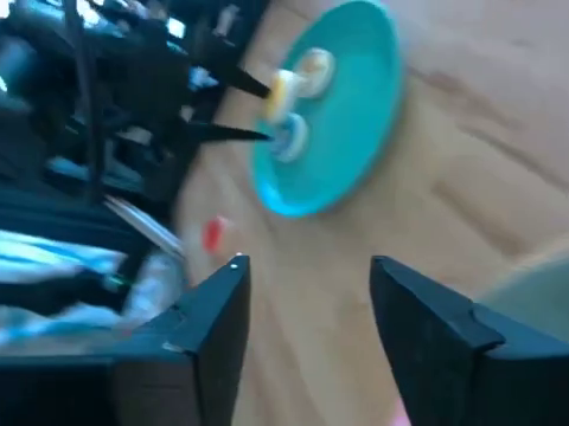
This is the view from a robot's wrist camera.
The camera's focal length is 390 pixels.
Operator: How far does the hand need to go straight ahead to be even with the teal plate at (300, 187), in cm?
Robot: 26
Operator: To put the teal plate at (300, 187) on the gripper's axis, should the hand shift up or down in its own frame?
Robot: down
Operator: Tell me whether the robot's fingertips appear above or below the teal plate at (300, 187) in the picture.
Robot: below
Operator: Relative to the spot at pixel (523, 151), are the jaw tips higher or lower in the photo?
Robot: lower
